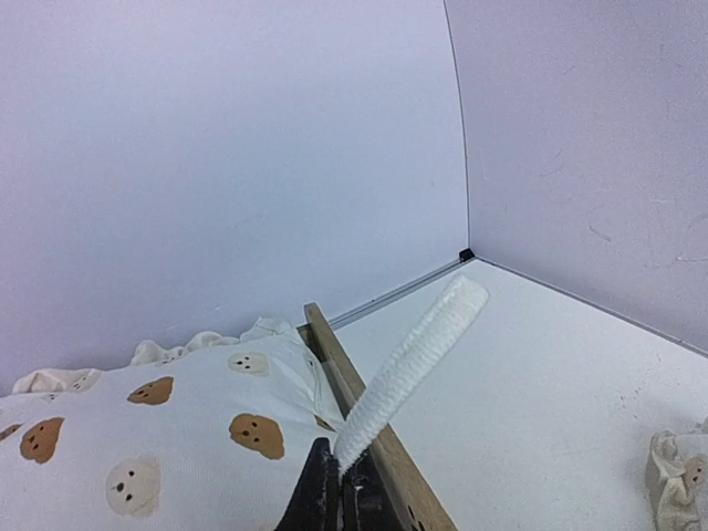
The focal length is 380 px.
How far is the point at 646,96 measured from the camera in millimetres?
374

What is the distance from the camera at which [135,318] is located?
0.491m

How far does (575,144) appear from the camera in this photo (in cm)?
51.0

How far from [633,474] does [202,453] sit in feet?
1.301

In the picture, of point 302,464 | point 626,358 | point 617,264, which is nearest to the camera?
point 302,464

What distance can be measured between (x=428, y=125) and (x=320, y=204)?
26.2 centimetres

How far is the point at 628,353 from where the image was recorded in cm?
40.9

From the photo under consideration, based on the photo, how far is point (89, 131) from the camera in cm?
38.9

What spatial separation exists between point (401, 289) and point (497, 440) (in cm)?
38.9

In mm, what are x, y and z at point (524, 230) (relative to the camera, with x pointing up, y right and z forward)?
(56, 344, 666)

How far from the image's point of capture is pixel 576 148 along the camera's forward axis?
1.676 feet

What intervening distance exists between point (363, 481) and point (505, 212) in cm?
71.2

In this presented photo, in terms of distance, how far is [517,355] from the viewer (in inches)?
18.55

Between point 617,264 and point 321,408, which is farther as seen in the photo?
point 617,264

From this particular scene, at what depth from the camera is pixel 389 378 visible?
84mm

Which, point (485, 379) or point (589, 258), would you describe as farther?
point (589, 258)

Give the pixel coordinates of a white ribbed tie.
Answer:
[415,354]

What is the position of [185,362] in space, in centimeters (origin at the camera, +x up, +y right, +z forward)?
(-8.4, -13.1, 28.5)
